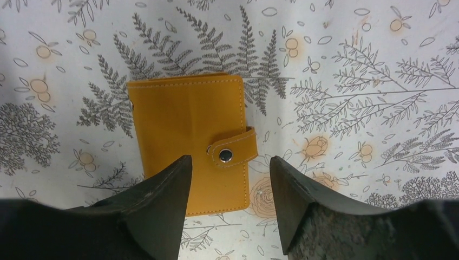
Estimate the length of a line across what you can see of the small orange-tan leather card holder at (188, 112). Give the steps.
True size ~ 10.4 cm
Edges: (185, 76), (208, 213)
Size in pixels = sqrt((208 - 185)**2 + (213 - 76)**2) = 139 px
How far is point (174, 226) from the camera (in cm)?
10.7
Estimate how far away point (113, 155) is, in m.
0.18
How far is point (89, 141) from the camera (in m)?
0.18
